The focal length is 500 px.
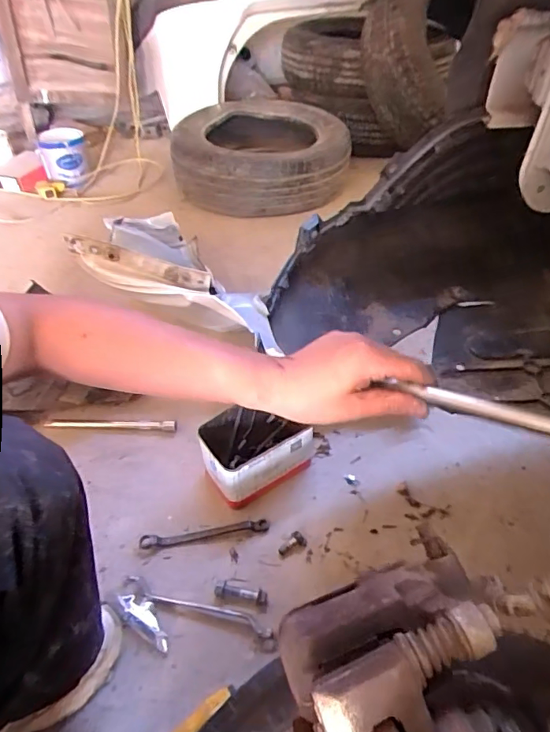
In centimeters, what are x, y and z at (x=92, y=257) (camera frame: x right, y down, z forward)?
(-33.8, -20.0, 91.7)

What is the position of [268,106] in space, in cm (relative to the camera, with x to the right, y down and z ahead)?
(-2.4, -94.1, 179.6)

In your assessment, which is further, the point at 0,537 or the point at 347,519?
the point at 347,519

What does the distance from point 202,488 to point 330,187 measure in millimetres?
1147

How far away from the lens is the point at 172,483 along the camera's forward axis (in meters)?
0.839

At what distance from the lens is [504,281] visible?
0.730m

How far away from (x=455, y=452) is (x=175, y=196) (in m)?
1.187

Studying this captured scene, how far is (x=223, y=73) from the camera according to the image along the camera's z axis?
2.057 metres

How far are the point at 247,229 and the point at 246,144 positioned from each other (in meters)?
0.500

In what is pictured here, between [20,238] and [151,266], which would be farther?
[20,238]

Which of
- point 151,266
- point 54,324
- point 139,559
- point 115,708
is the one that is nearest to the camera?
point 54,324

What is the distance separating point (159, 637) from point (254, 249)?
1044 millimetres

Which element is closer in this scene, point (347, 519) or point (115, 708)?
point (115, 708)

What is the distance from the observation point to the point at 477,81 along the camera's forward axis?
679mm

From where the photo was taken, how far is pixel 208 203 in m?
1.543

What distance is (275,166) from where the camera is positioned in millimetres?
1437

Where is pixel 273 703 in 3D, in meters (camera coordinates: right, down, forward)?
(-0.002, 0.303, 0.445)

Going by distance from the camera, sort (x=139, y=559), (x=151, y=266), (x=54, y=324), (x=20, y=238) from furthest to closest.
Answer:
(x=20, y=238) → (x=151, y=266) → (x=139, y=559) → (x=54, y=324)

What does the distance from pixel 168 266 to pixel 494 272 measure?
548 millimetres

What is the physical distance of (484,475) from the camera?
844 mm

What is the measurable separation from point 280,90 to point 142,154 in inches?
31.40

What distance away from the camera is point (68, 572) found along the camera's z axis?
414mm

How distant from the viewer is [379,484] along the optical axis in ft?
2.730
